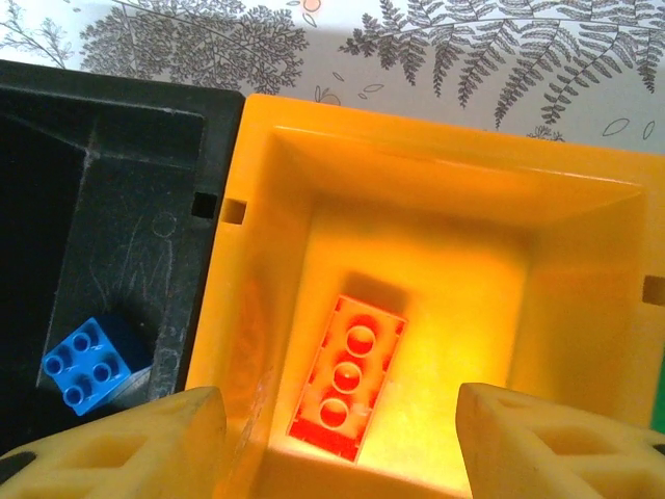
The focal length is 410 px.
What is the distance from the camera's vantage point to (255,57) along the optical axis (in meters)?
0.20

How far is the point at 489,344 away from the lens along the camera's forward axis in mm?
174

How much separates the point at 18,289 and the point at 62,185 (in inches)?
2.03

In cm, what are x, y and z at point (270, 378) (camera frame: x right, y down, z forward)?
(-2.6, 5.2, 16.3)

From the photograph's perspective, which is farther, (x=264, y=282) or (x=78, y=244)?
(x=78, y=244)

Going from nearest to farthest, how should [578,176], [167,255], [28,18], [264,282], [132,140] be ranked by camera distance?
[578,176], [264,282], [132,140], [167,255], [28,18]

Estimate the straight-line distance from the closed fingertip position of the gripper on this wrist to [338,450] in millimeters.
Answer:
86

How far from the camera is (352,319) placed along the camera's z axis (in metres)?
0.17

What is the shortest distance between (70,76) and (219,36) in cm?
9.9

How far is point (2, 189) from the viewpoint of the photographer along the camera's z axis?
164 mm

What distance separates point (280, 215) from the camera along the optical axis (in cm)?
13.3

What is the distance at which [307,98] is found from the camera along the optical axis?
0.20 metres

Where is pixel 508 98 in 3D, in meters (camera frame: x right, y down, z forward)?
(0.079, -0.069, 0.184)

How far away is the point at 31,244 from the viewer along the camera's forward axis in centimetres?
18.2

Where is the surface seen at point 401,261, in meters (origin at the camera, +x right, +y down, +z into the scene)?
(0.029, 0.005, 0.181)

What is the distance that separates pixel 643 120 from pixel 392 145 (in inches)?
5.49

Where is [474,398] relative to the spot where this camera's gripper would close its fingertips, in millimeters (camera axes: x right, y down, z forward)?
(27, -5, -11)

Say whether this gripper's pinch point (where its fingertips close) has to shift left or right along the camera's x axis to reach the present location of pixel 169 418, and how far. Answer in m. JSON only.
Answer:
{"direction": "left", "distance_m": 0.032}

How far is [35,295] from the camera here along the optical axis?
0.620 ft

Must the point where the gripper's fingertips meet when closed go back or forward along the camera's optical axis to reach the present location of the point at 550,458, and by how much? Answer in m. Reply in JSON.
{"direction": "back", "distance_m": 0.034}

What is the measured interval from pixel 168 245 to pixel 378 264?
0.334 ft

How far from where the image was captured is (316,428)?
168 millimetres

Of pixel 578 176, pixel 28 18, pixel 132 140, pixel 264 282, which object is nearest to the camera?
pixel 578 176

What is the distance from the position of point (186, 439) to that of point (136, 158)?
167 millimetres

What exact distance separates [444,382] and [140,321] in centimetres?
14.5

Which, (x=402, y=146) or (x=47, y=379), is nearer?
(x=402, y=146)

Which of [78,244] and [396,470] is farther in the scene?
[78,244]
